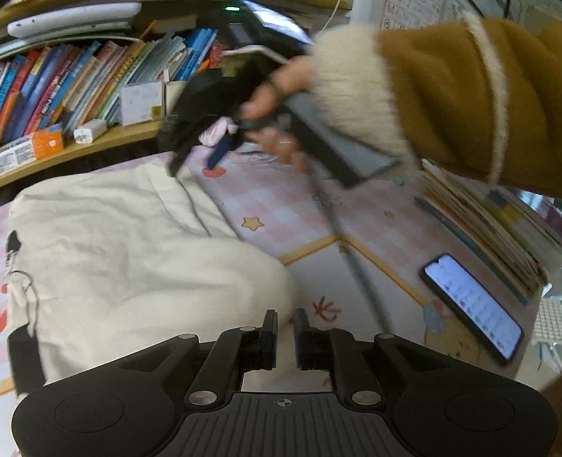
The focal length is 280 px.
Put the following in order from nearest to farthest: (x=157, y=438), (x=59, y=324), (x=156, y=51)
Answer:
(x=157, y=438) → (x=59, y=324) → (x=156, y=51)

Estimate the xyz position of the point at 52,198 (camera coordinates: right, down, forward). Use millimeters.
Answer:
(-321, -49, 296)

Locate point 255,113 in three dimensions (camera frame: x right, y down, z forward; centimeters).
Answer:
(-1.8, -8.2, 18.7)

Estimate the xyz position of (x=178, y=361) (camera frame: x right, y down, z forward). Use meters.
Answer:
(-0.031, 0.039, 0.073)

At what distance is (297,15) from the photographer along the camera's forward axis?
525 mm

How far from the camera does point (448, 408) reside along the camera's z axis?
0.046 m

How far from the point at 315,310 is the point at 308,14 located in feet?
2.200

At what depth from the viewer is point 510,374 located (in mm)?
196

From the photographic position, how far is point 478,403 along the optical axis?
0.146 ft

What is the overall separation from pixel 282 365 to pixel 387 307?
0.126m

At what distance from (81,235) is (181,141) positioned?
0.141m

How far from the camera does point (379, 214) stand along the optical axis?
1.286 ft

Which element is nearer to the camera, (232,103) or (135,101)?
(232,103)

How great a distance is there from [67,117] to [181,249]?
15.51 inches

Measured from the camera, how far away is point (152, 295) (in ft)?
0.652

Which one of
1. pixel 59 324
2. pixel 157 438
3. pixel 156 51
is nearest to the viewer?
pixel 157 438

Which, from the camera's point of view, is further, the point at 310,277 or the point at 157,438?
the point at 310,277

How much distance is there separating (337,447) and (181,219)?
266 mm

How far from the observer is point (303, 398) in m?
0.057

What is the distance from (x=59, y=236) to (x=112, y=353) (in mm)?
150

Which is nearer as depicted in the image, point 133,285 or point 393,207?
point 133,285

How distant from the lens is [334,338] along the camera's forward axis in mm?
93

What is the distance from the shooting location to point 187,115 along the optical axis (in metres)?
0.210
